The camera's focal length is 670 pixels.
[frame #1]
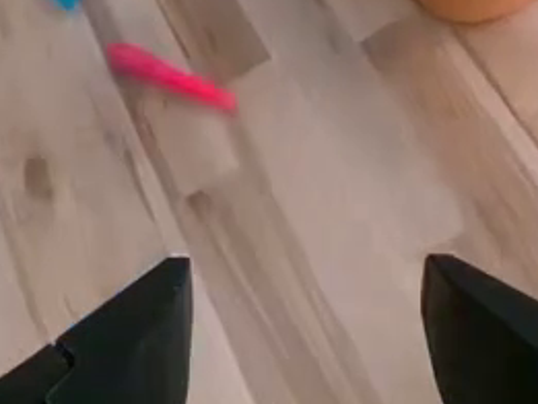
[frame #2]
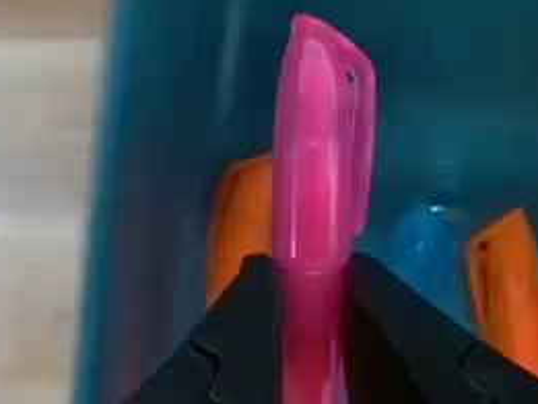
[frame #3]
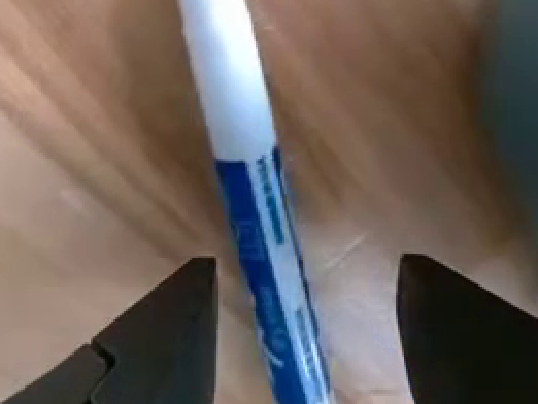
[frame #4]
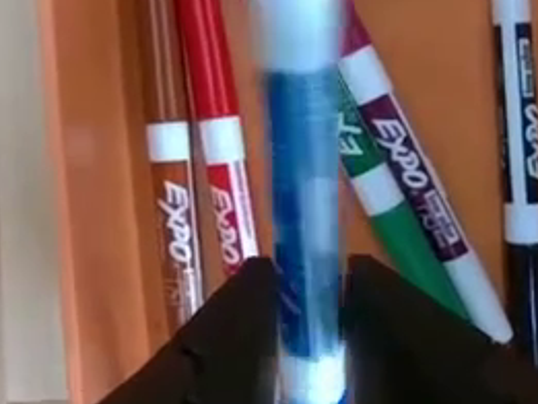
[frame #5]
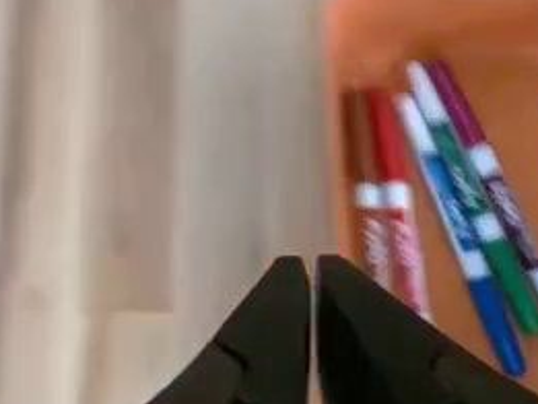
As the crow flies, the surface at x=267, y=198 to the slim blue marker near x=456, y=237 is 9cm.
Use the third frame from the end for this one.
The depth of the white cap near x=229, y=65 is 10cm.
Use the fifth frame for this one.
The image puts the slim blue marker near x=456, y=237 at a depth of 31cm.
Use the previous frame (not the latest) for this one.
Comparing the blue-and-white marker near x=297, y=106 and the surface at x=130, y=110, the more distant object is the surface at x=130, y=110.
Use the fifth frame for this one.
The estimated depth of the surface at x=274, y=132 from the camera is 33cm.
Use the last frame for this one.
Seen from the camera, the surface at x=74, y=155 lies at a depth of 32cm.
